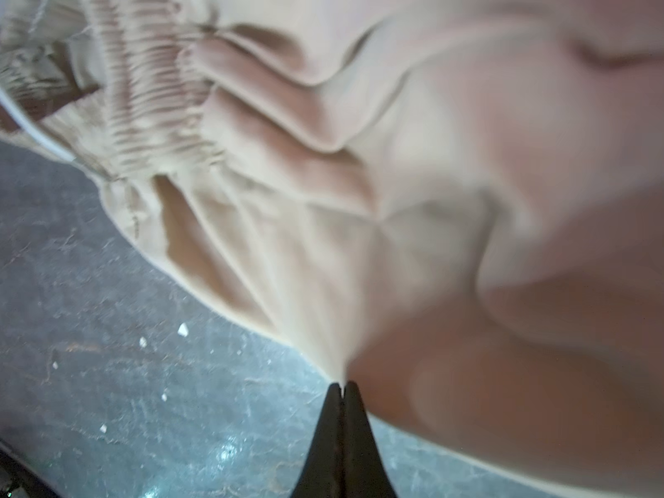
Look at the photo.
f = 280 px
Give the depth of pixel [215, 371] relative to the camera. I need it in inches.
~7.8 in.
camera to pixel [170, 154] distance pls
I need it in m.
~0.109 m.
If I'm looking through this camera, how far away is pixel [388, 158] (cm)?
~9.7 cm.
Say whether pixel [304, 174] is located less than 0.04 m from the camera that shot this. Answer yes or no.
No.
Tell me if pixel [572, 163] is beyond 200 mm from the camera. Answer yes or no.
No.
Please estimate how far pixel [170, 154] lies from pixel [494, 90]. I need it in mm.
~116 mm.
